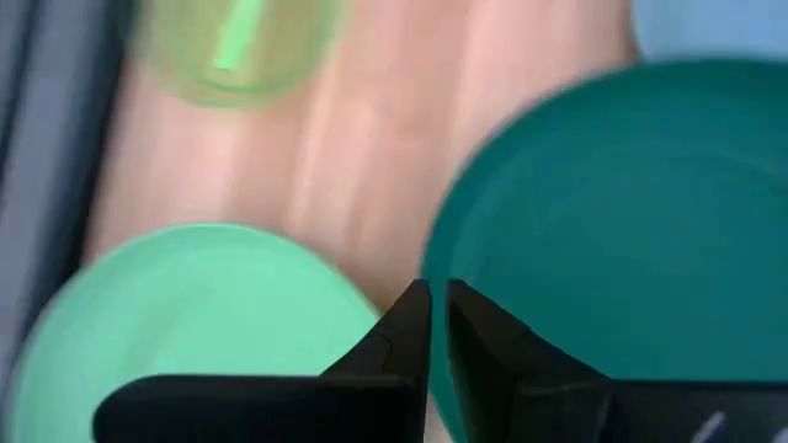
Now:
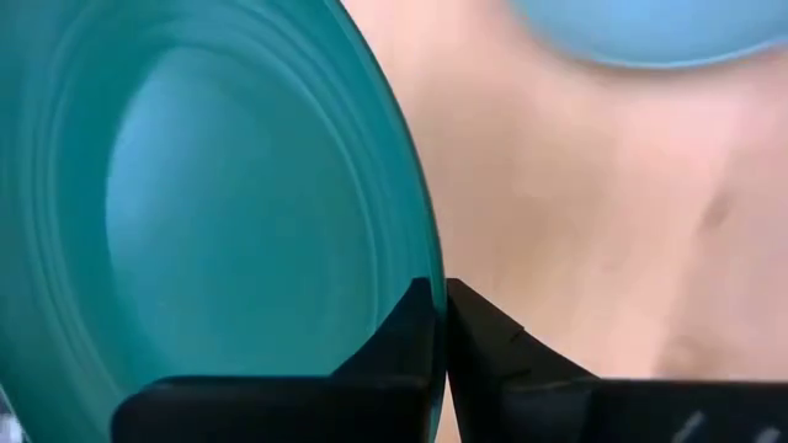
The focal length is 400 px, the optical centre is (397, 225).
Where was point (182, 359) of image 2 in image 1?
out of view
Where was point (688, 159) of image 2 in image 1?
out of view
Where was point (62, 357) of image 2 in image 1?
out of view
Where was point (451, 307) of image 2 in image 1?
on the gripper
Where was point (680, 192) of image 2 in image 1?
out of view
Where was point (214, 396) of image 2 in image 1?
on the gripper
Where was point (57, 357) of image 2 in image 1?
out of view
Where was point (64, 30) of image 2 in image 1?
out of view
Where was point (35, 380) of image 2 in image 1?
out of view
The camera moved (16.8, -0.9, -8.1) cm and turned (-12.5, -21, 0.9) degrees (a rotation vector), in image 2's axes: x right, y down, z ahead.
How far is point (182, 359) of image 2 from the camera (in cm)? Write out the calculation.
Same point in image 1: out of view, so can't triangulate
Depth ≈ 17.8 cm
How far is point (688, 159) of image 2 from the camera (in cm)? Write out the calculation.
Same point in image 1: out of view, so can't triangulate
Depth ≈ 19.4 cm
